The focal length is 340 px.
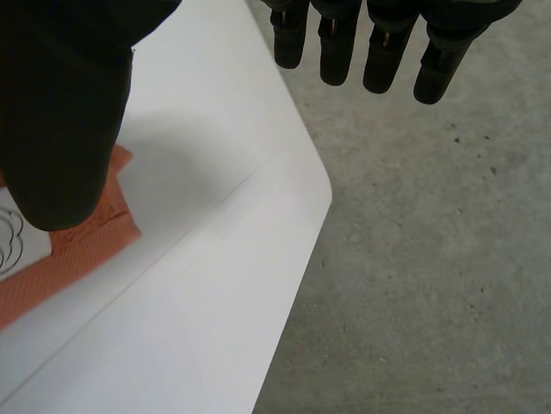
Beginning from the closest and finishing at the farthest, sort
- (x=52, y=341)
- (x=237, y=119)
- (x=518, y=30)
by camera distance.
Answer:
(x=52, y=341), (x=237, y=119), (x=518, y=30)

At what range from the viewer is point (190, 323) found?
0.21 meters

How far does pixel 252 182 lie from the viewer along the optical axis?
0.34 metres

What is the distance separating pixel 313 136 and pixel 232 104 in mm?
252

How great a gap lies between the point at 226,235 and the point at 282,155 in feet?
0.64

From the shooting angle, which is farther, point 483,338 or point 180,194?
point 483,338

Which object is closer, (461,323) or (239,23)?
(239,23)

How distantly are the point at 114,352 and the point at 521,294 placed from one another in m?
0.67

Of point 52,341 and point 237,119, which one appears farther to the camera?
point 237,119

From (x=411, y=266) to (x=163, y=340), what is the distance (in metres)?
0.55

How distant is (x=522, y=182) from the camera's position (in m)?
0.52

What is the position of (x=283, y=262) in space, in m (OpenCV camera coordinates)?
(0.011, 0.059, 0.344)

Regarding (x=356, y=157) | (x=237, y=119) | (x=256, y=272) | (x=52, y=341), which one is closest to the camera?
(x=52, y=341)

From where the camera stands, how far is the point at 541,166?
0.50 metres

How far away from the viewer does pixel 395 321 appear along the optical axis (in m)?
0.69

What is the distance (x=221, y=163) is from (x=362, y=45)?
0.34 m

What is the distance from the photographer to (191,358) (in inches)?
8.00

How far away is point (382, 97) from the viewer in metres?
0.53

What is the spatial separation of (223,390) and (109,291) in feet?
0.33

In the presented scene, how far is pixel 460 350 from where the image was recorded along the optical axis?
26.45 inches

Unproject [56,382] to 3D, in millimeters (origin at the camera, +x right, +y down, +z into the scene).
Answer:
(-90, 74, 140)

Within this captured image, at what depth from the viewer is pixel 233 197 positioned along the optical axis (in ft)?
0.99

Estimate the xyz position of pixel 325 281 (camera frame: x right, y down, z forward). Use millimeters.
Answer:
(109, 160, 703)
